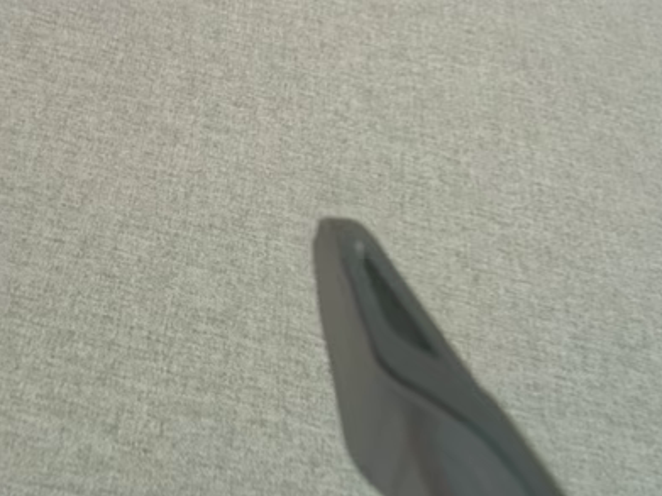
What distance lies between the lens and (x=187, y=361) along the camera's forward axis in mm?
208

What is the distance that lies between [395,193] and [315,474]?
9.6cm

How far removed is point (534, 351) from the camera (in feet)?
0.830

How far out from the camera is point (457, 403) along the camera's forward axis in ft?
0.276

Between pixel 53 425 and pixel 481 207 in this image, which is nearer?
pixel 53 425

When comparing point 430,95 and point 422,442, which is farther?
point 430,95

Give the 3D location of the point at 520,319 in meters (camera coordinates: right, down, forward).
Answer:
(0.051, 0.020, 0.258)

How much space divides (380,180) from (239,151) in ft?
0.147

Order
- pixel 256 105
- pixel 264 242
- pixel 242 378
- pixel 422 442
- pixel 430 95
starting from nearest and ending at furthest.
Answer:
1. pixel 422 442
2. pixel 242 378
3. pixel 264 242
4. pixel 256 105
5. pixel 430 95

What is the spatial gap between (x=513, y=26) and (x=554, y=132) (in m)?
0.058

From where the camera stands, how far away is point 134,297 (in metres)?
0.212

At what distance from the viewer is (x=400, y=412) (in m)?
0.085

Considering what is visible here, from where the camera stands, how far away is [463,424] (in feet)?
0.270

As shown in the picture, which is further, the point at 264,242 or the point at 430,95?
the point at 430,95

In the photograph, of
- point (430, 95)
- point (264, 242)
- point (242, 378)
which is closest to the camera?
point (242, 378)

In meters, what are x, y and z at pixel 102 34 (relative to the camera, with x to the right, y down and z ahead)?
(-0.074, -0.070, 0.262)

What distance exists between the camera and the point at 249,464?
202 mm

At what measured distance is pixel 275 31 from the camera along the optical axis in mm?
294

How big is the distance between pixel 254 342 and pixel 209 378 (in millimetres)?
17

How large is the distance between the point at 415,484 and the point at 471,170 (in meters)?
0.212

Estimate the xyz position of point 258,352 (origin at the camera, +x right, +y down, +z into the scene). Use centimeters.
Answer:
(-1.9, 2.7, 21.7)

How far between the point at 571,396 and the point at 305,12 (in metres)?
0.154

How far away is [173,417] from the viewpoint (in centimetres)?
20.0
